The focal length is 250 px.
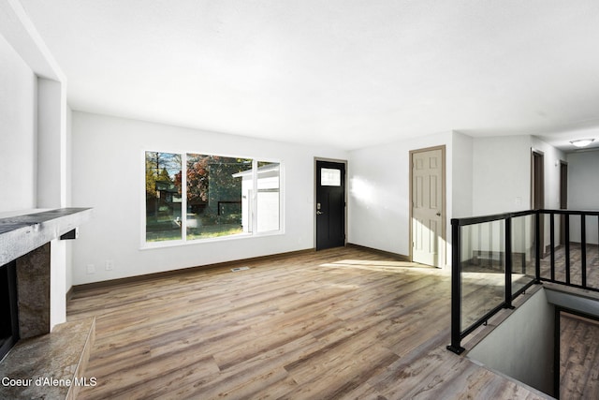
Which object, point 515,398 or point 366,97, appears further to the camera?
point 366,97

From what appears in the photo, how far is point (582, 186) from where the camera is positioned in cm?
620

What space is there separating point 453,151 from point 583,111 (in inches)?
60.6

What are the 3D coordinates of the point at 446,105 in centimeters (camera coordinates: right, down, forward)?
(185, -119, 312)

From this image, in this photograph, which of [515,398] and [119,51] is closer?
[515,398]

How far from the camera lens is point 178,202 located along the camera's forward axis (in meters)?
4.12

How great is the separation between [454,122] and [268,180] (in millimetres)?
3442

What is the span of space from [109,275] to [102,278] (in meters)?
0.09

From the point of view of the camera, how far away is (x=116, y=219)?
11.8 ft

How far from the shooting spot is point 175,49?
1941 mm

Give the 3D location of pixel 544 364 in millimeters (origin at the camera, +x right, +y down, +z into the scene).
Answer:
(3459, 2328, 3510)

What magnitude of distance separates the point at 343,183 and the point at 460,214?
2616 mm

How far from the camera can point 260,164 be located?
201 inches

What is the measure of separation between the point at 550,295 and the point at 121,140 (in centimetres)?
639

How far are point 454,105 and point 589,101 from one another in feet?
5.02

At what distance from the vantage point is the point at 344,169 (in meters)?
6.29

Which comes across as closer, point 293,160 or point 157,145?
point 157,145

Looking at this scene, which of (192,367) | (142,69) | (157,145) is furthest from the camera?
(157,145)

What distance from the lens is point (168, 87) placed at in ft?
8.64

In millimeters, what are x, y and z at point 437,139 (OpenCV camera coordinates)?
(2499, -1101, 4496)

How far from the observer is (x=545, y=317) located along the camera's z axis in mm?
3414

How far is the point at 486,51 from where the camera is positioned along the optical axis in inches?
76.7

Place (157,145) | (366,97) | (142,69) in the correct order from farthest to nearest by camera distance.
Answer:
1. (157,145)
2. (366,97)
3. (142,69)
